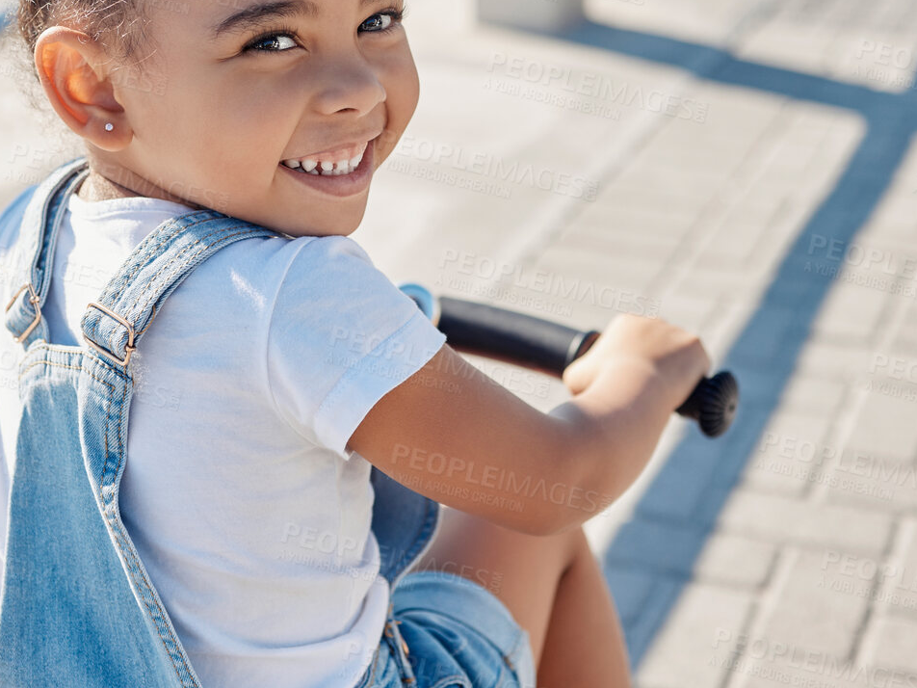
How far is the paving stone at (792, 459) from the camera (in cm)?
311.3
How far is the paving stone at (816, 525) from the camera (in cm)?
288.1
